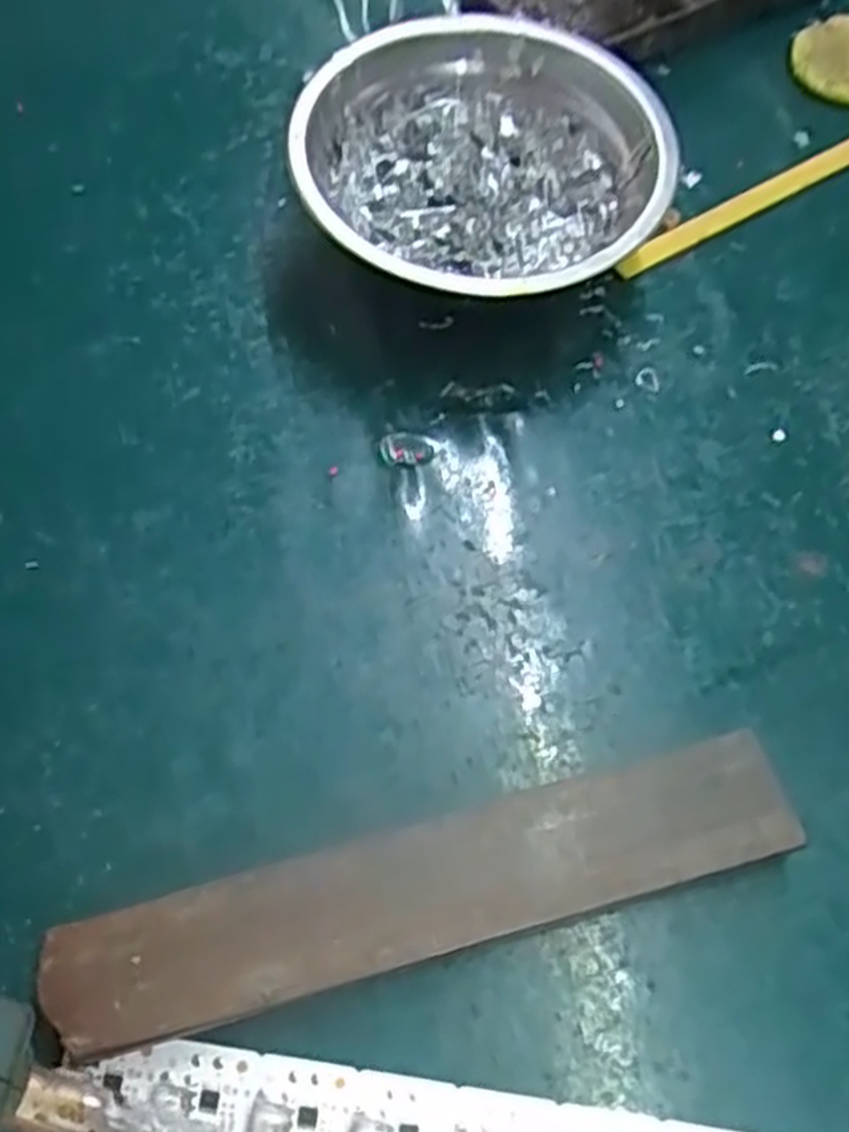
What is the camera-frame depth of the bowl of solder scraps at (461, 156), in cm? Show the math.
Edge pixels: (287, 156), (681, 156)
Real span across the view ≈ 13.7 cm
Apparent span = 681 − 287 = 394 px
Focal length ≈ 980 px
Distance from the camera = focal length × real span ÷ apparent span = 980 × 13.7 ÷ 394 = 34.1 cm
